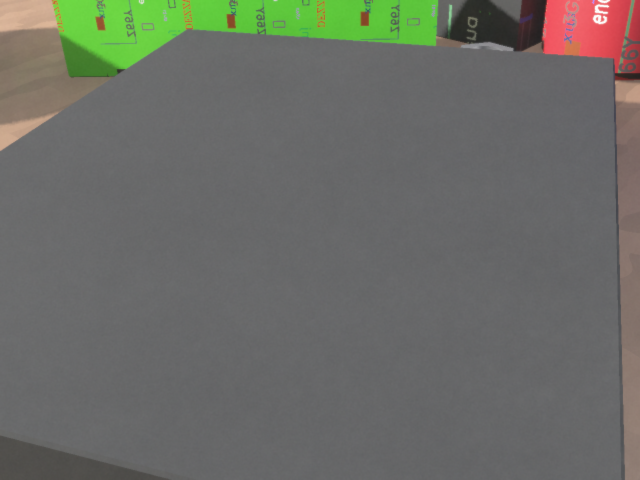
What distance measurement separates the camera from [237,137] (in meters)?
0.257

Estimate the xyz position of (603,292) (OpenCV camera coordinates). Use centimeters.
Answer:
(6.8, 1.3, 17.6)

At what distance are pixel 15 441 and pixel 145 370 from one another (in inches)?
1.12

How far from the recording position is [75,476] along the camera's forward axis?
14.4 centimetres

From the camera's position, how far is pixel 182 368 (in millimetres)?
158

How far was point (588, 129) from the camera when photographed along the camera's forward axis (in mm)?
253

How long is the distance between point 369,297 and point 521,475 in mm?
59

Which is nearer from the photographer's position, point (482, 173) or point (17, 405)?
point (17, 405)

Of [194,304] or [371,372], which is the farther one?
[194,304]

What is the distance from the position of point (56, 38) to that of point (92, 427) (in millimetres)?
365

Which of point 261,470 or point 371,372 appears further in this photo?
point 371,372

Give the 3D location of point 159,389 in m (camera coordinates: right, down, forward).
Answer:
(-0.033, 0.031, 0.153)

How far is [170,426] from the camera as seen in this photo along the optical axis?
5.68 inches

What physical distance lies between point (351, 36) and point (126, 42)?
0.116 meters

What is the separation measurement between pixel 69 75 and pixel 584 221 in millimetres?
290

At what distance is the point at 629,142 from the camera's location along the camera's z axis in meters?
0.304

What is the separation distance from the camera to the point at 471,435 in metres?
0.140

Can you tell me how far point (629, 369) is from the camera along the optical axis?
0.629 ft

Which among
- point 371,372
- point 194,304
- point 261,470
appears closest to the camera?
point 261,470

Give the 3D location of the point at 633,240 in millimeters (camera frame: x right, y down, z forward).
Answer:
(103, 0, 242)

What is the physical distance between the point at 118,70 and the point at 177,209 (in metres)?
0.200

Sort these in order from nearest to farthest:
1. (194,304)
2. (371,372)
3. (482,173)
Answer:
(371,372), (194,304), (482,173)

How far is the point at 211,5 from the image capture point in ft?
1.203
